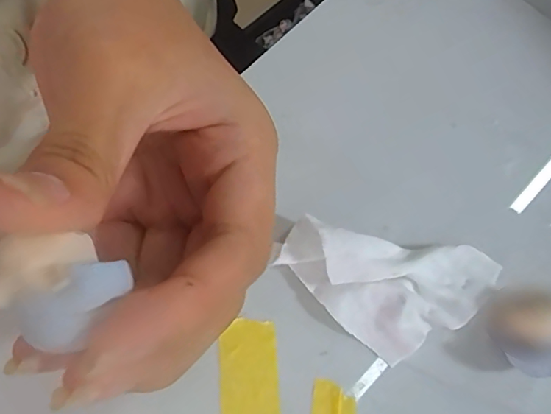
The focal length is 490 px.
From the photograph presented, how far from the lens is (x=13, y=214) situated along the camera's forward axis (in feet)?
0.28

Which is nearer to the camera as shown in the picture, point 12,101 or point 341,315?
point 341,315

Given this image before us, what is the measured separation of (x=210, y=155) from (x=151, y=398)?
9.0cm

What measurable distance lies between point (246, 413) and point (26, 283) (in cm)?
9.9

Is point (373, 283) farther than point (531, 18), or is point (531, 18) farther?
point (531, 18)

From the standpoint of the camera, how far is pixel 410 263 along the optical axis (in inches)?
6.49

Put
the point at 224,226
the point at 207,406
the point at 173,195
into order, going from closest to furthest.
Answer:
the point at 224,226 → the point at 173,195 → the point at 207,406

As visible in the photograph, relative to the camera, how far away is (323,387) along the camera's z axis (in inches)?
6.49

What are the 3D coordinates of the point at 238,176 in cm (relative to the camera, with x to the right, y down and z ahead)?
(-0.9, -0.8, 12.0)

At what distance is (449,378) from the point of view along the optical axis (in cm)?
16.9

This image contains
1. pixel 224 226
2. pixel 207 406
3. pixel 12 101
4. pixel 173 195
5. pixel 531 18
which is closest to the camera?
pixel 224 226

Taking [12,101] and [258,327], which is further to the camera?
[12,101]

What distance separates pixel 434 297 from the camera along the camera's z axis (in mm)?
166

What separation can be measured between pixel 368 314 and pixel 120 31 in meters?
0.12

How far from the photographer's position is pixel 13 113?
250mm

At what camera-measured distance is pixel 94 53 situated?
0.11 metres

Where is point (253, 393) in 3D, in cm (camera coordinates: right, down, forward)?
(-0.7, 6.3, 16.5)

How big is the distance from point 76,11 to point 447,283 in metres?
0.14

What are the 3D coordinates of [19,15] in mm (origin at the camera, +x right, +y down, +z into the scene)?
(-124, -93, 237)

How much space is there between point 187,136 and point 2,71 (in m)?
0.16

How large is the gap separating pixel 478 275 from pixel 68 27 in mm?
151

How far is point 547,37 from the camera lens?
20.4cm

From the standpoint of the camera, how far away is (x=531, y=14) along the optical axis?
20.7 centimetres
